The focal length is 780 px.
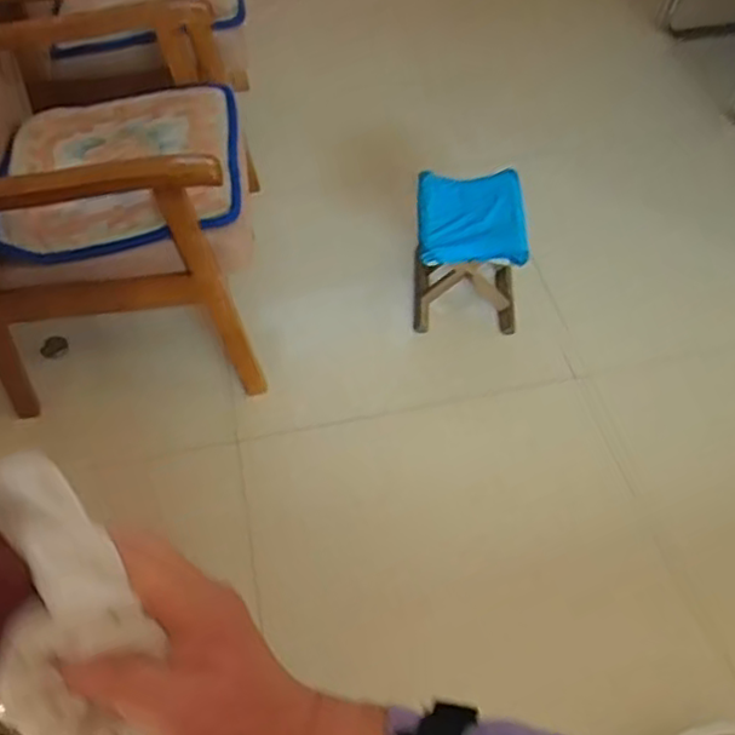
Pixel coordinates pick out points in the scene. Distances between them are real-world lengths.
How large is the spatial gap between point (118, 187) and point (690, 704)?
1.265 meters

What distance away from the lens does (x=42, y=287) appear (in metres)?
1.418

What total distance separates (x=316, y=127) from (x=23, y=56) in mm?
913

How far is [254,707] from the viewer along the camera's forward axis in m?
0.325

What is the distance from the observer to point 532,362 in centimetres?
176.5

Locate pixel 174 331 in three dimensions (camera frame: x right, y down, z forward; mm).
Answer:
(-444, -83, 1813)

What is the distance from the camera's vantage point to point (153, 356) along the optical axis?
182.5 cm

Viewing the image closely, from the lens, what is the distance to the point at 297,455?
1.663 metres

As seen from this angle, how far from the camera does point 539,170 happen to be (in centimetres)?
212.2

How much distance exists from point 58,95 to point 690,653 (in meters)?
1.746

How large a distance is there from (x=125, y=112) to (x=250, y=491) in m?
0.799

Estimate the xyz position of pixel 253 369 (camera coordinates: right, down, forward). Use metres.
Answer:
(-0.244, 0.005, 1.681)

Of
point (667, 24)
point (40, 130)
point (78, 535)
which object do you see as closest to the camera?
point (78, 535)

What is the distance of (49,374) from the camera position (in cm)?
181.6

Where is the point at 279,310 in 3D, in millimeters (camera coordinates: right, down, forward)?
(-221, -142, 1965)

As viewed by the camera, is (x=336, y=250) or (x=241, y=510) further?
(x=336, y=250)

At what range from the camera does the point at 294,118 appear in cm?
243.0

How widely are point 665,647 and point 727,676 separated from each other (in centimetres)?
10.1

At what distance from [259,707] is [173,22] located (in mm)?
1655

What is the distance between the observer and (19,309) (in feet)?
4.689

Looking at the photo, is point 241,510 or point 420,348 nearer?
point 241,510

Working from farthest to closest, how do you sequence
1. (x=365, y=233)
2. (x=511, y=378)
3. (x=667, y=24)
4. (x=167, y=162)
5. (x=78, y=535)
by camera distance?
(x=667, y=24) → (x=365, y=233) → (x=511, y=378) → (x=167, y=162) → (x=78, y=535)

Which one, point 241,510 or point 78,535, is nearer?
point 78,535
